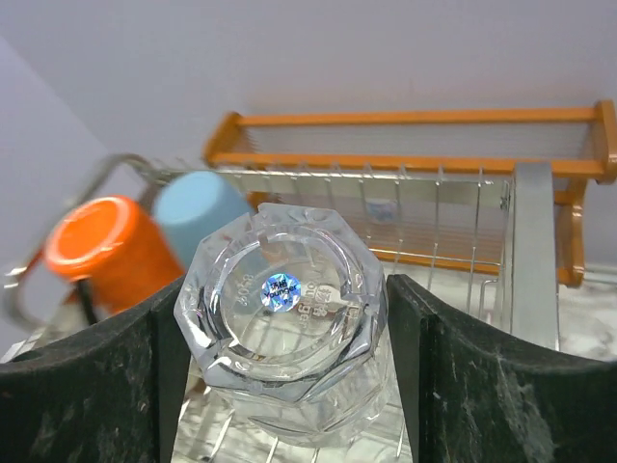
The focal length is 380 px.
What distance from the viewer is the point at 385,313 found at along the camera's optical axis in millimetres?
124

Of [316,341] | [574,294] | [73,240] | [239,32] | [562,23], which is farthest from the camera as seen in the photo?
[574,294]

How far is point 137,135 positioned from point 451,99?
1.912 feet

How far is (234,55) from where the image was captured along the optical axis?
51.8 cm

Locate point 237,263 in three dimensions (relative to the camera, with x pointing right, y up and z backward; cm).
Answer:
(-2.5, -1.0, -12.9)

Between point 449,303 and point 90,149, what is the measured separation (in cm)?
76.6

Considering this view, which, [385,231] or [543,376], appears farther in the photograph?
[385,231]

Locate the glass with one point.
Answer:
(280, 280)

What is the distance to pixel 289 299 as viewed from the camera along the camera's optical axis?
4.94 inches

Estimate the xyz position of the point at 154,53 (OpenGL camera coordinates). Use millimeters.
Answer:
(-232, 268, -562)

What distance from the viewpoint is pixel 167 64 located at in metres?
0.569

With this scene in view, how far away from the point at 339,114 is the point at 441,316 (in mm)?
481

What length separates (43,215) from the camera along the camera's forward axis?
71.3 cm

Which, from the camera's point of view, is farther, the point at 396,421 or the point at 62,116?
the point at 62,116

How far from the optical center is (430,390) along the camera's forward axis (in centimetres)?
9.6

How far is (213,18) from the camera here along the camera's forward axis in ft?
1.594

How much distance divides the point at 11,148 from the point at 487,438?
827 mm

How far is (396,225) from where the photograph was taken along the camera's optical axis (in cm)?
58.6
